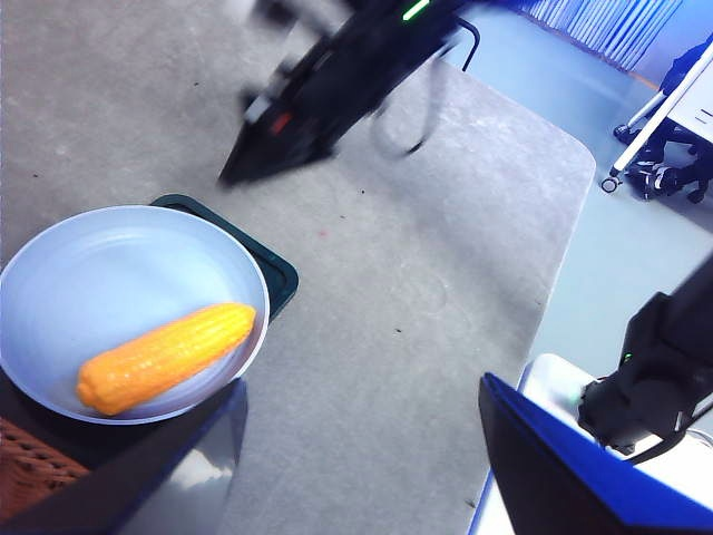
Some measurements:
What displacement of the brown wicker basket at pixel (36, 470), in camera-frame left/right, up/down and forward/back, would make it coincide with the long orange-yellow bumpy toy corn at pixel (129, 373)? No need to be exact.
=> 22 millimetres right; 42 millimetres up; 70 millimetres forward
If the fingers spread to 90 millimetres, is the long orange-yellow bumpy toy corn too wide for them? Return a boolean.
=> false
